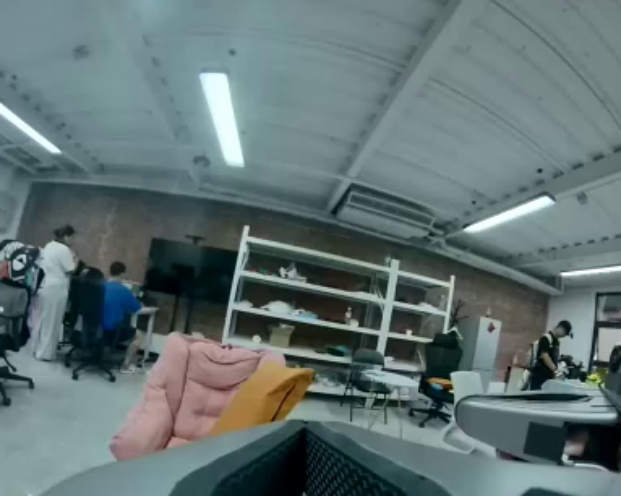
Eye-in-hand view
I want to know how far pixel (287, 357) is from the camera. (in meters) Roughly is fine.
roughly 3.2 m

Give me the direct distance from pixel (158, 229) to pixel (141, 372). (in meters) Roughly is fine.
roughly 2.1 m

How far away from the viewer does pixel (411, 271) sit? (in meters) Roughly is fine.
roughly 3.9 m

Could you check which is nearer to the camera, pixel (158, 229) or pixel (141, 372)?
pixel (141, 372)

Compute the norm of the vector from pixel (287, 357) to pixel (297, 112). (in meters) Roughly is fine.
roughly 3.0 m

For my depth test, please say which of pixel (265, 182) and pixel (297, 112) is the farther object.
pixel (265, 182)

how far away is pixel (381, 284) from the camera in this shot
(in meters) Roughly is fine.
roughly 3.7 m

